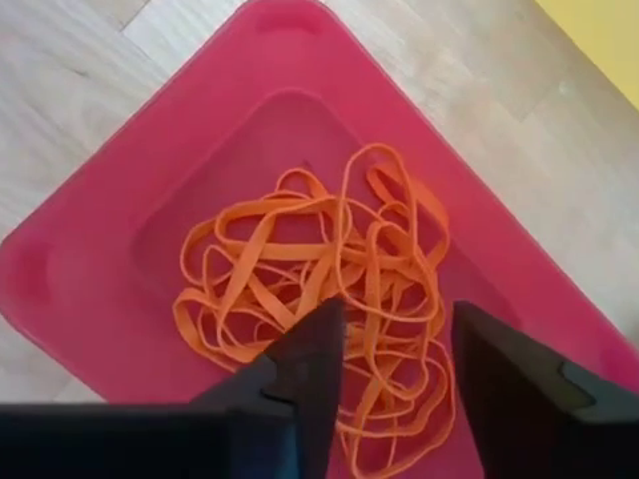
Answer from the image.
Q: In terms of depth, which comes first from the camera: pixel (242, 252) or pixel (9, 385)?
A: pixel (242, 252)
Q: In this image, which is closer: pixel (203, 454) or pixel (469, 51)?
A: pixel (203, 454)
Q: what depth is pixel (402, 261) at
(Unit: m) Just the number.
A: 0.17
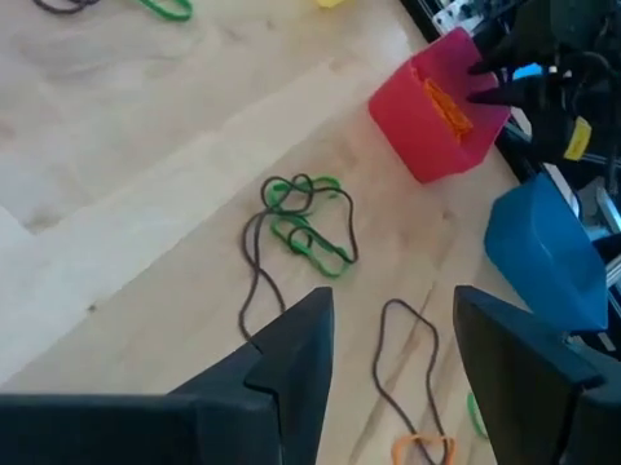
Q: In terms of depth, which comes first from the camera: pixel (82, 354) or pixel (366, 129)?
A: pixel (82, 354)
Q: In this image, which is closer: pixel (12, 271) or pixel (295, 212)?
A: pixel (12, 271)
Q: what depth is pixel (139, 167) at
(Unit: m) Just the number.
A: 0.27
